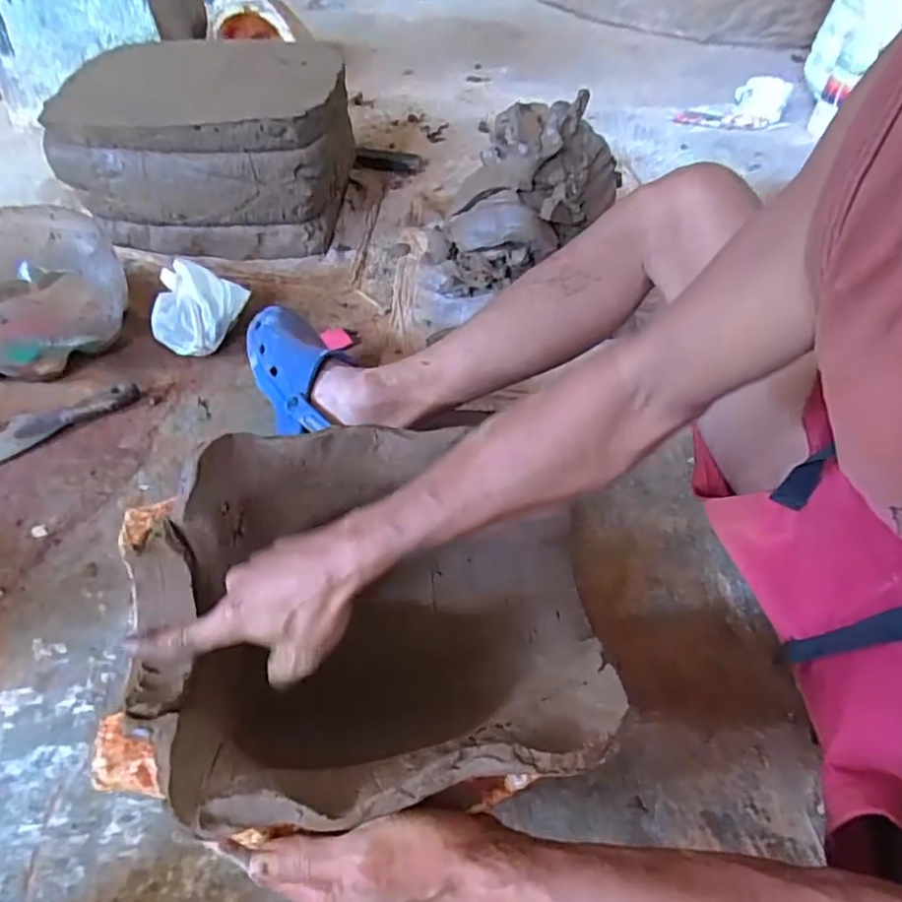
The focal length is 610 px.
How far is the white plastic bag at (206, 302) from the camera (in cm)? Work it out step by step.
Opposite edges: (160, 273), (240, 314)
Actual span: about 12.2 cm
Apparent span = sqrt((240 - 160)^2 + (314 - 273)^2) = 90 px
Depth = focal length * actual span / apparent span = 610 * 12.2 / 90 = 82.7 cm
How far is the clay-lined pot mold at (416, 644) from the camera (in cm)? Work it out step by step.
Opposite edges: (102, 733), (617, 733)
Actual span: about 39.2 cm
Apparent span = 617 - 102 = 515 px
Depth = focal length * actual span / apparent span = 610 * 39.2 / 515 = 46.4 cm
